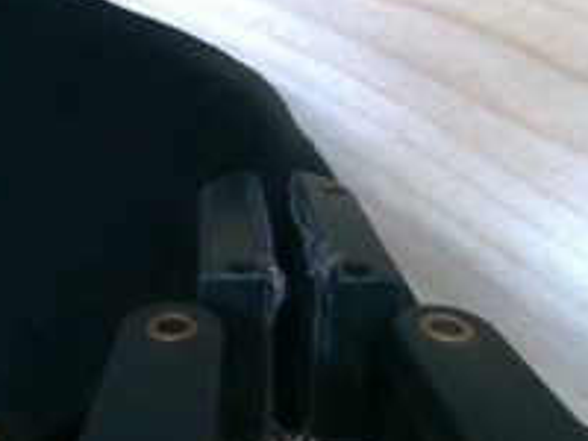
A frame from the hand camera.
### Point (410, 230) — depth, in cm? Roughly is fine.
The estimated depth of point (410, 230) from the camera is 14 cm.

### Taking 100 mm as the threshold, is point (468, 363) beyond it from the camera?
no

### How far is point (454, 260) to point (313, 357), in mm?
Straight-line distance, point (454, 260) to point (313, 357): 62 mm.

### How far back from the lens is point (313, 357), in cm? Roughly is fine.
The camera is separated from point (313, 357) by 8 cm.

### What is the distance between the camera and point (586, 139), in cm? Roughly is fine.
Point (586, 139) appears at a camera distance of 14 cm.

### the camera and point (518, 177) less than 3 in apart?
no

